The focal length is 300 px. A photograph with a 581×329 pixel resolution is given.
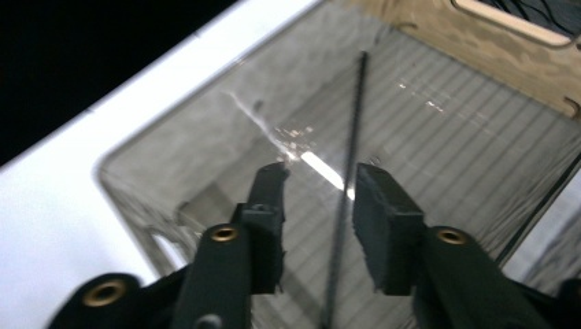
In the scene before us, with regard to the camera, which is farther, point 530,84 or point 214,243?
point 530,84

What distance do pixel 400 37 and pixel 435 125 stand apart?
0.093 meters

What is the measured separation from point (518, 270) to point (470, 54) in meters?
0.162

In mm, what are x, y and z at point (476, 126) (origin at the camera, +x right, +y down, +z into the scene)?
(131, -27, 208)

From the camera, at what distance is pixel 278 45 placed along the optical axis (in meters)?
0.185

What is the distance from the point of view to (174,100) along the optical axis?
27.0cm

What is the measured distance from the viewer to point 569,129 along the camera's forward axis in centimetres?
19.6

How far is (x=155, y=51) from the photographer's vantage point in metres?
0.322

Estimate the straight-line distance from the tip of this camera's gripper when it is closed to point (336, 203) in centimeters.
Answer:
9.2

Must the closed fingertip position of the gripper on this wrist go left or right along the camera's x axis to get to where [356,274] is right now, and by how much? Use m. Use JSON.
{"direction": "right", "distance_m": 0.031}

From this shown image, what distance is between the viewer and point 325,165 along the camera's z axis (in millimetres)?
213

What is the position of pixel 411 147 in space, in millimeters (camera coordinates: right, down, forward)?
(85, -12, 209)

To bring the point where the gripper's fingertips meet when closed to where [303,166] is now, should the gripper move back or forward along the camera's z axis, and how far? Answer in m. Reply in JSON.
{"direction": "forward", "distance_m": 0.103}

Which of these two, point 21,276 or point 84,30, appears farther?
point 84,30

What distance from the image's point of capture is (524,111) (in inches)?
8.16

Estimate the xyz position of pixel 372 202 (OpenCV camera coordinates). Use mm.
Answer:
(23, 11, 84)

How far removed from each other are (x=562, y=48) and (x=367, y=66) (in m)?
0.124

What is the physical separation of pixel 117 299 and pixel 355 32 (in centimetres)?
23.1

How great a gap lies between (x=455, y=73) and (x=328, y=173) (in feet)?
0.426

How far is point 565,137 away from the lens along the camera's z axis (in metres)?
0.194

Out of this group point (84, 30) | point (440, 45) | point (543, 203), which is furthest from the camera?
point (84, 30)

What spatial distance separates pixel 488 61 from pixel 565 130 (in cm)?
7.2

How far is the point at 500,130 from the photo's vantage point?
0.203m

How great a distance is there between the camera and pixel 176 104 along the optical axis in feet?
0.524

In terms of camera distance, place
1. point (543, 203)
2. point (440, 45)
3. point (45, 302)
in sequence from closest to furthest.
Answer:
point (543, 203), point (45, 302), point (440, 45)

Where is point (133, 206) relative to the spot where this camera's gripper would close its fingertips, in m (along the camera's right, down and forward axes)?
(-0.087, 0.014, 0.035)

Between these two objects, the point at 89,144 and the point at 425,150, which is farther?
the point at 89,144
